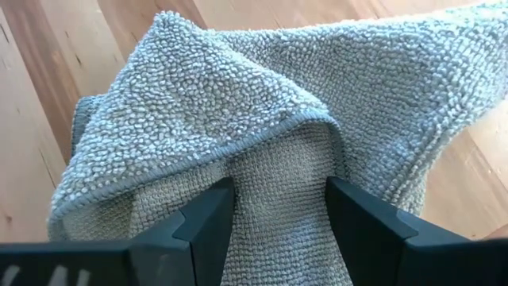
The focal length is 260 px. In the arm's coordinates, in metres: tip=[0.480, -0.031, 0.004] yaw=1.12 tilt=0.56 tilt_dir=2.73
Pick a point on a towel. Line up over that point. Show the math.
Towel: pixel (279, 108)
Going straight down, the gripper lands at: (282, 188)
Offset right in the image ≈ -0.002 m
Offset up in the image ≈ 0.028 m
Image right, in the arm's axes = (cos(yaw), sin(yaw)) = (cos(1.12), sin(1.12)) = (0.436, 0.900)
Image up, in the arm's axes = (-sin(yaw), cos(yaw)) = (-0.900, 0.436)
Move = offset right * image right + offset up * image up = -0.002 * (0.436, 0.900) + 0.028 * (-0.900, 0.436) = (-0.026, 0.010) m
Goal = tip + move = (0.480, -0.031) + (-0.026, 0.010) = (0.454, -0.021) m
Distance to move = sqrt((-0.026)^2 + 0.010^2) = 0.028 m
Lined up before moving (within 0.02 m)? 0.028 >= 0.02, so no
